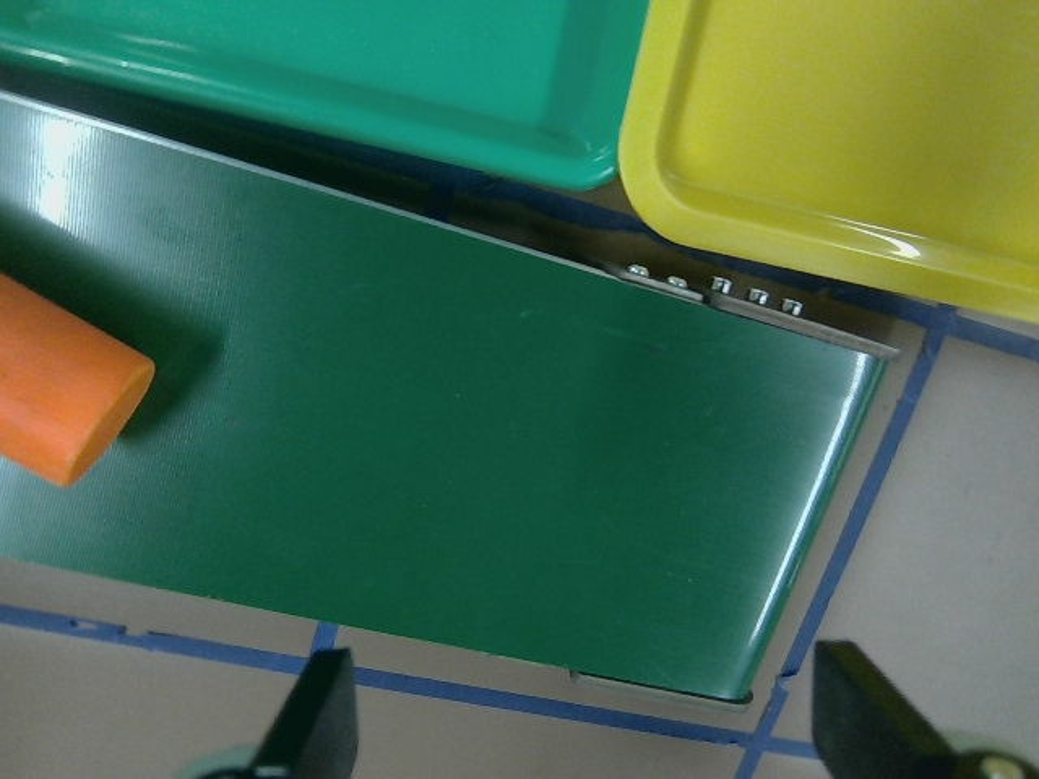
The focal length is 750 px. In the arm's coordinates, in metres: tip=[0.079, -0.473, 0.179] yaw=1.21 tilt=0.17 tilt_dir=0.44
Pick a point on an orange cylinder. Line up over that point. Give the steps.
Orange cylinder: pixel (73, 382)
Spot straight below the gripper: (518, 482)
Gap right in the image ≈ -0.132 m
Gap up in the image ≈ 0.049 m
Image right, in the arm's axes = (cos(yaw), sin(yaw)) = (cos(1.21), sin(1.21)) = (0.353, 0.936)
Image up, in the arm's axes = (-sin(yaw), cos(yaw)) = (-0.936, 0.353)
Move = gap right × image right + gap up × image up = -0.132 × (0.353, 0.936) + 0.049 × (-0.936, 0.353) = (-0.092, -0.106) m
New position = tip + move = (0.079, -0.473) + (-0.092, -0.106) = (-0.013, -0.579) m
Length of the move = √((-0.092)² + (-0.106)²) = 0.140 m
Lined up already (within 0.02 m)? 0.140 ≥ 0.02, so no
